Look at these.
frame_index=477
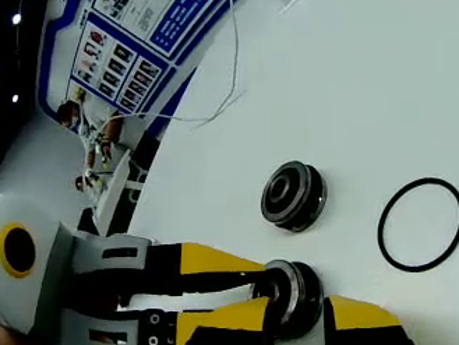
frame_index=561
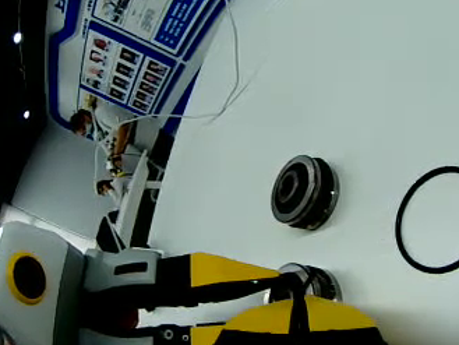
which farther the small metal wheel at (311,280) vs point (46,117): point (46,117)
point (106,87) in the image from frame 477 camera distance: 329.2 centimetres
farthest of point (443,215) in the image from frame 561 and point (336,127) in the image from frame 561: point (336,127) in the image from frame 561
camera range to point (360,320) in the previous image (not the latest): 8.8 centimetres
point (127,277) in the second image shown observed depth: 16.2 centimetres
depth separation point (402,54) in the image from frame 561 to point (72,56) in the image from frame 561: 279.5 centimetres
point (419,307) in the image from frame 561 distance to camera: 8.8 centimetres
